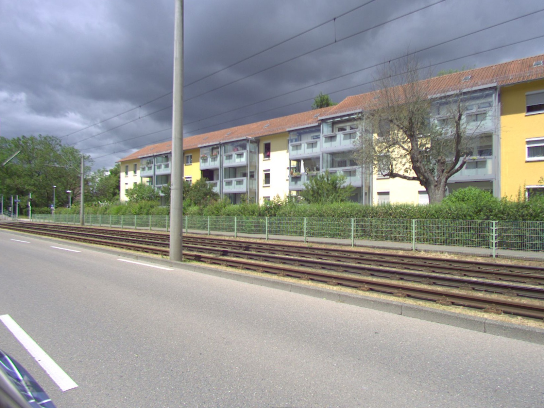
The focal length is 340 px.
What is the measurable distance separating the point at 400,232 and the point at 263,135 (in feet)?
69.4

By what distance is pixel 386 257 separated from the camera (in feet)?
37.0

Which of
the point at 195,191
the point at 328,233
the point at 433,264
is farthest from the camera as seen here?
the point at 195,191

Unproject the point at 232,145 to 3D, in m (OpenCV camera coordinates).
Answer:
(-4.22, -6.07, 36.06)

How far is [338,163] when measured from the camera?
27.0 m

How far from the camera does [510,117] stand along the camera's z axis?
1925 centimetres

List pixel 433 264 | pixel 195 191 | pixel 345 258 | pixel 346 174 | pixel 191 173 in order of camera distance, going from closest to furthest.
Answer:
pixel 433 264, pixel 345 258, pixel 346 174, pixel 195 191, pixel 191 173

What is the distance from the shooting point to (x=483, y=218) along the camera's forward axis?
12.4m

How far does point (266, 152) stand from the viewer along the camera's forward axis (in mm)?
35633

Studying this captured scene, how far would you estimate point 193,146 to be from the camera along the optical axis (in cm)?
4179

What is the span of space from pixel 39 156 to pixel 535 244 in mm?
89759

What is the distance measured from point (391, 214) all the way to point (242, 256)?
23.8 feet

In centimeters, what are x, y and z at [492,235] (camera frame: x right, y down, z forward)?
(815, 114, 1224)

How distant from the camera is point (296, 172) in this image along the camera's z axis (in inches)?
1195

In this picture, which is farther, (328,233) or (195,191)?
(195,191)

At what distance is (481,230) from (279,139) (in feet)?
73.6

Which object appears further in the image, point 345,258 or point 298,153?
point 298,153

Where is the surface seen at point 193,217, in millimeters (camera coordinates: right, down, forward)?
(-5878, 957, 25863)

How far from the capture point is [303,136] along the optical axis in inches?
1213

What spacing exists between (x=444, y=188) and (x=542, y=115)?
8.76 m

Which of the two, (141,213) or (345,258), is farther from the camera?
(141,213)

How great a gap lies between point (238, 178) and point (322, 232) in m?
20.0

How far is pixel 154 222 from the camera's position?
3010 centimetres
